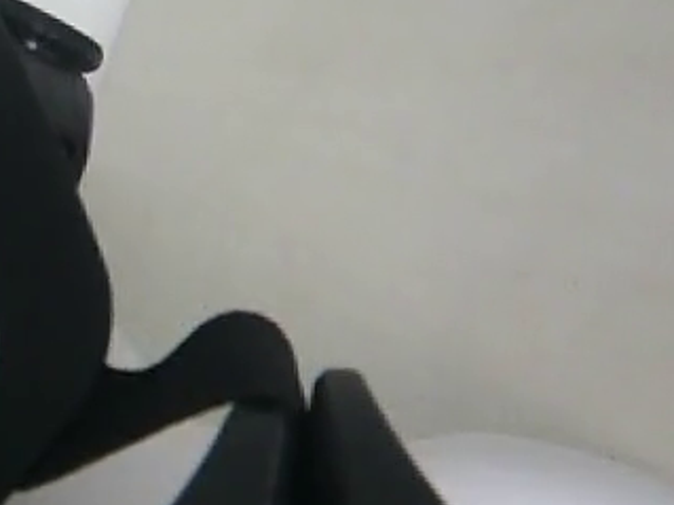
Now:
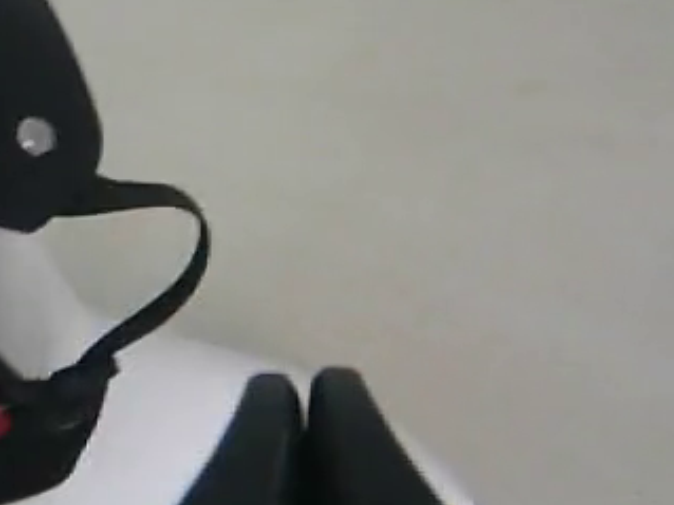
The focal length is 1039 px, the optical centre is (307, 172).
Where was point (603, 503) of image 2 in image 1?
out of view
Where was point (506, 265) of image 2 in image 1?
out of view
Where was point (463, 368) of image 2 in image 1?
out of view
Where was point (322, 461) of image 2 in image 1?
on the gripper
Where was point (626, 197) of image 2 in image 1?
out of view
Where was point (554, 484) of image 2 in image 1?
out of view
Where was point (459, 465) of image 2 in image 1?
out of view
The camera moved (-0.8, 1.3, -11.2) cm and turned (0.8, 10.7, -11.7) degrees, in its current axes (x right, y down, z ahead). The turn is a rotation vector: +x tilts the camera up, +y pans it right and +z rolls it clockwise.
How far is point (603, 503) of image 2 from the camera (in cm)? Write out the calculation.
In image 1: out of view, so can't triangulate
Depth: about 38.9 cm
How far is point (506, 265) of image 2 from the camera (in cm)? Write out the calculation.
In image 1: out of view, so can't triangulate
Depth: about 47.5 cm
